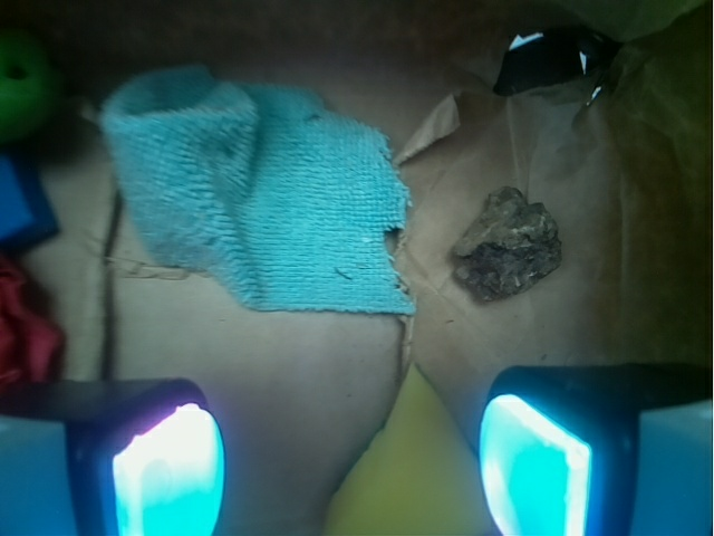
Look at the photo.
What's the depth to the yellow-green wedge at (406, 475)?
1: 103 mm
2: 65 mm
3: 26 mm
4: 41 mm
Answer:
1: 103 mm
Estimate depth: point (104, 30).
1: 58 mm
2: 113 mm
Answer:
2: 113 mm
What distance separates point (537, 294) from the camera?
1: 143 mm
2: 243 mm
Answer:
1: 143 mm
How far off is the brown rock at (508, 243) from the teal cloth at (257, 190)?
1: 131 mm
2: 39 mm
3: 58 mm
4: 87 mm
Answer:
4: 87 mm
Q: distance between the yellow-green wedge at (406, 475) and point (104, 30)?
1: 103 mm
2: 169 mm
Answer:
2: 169 mm
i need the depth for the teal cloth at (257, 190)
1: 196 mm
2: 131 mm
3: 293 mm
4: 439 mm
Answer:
2: 131 mm
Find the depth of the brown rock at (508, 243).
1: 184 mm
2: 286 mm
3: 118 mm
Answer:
3: 118 mm
